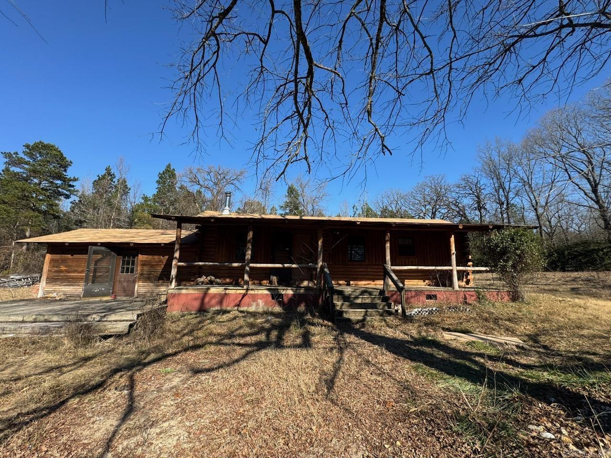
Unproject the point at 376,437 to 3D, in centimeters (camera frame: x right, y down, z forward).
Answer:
(73, 213, 266)

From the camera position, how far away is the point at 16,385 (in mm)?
3752

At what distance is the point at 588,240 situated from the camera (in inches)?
755

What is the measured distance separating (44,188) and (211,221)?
1211 inches

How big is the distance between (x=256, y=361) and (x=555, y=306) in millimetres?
9828

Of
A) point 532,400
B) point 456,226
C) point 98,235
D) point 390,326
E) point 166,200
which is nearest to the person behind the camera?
point 532,400

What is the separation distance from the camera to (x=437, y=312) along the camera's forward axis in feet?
26.6

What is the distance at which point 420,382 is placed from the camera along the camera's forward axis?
12.5 feet

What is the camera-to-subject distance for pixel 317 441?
8.63 feet

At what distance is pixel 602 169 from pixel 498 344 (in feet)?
11.9

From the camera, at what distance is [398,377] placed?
158 inches

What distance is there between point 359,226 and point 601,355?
629 centimetres

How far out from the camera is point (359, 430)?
2777mm

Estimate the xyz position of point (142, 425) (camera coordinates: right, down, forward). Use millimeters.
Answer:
(-1810, 2193, 2902)

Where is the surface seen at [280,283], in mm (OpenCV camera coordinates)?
(-1059, 2309, 11008)

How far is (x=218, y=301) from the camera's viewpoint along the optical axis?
8.59 m

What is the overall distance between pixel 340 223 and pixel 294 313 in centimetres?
345

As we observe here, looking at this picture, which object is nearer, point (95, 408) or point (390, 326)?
point (95, 408)

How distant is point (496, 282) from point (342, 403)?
544 inches

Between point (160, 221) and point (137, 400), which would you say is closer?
point (137, 400)

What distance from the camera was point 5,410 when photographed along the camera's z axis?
3.19 m

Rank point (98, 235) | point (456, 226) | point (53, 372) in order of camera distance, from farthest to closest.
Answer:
point (98, 235) → point (456, 226) → point (53, 372)
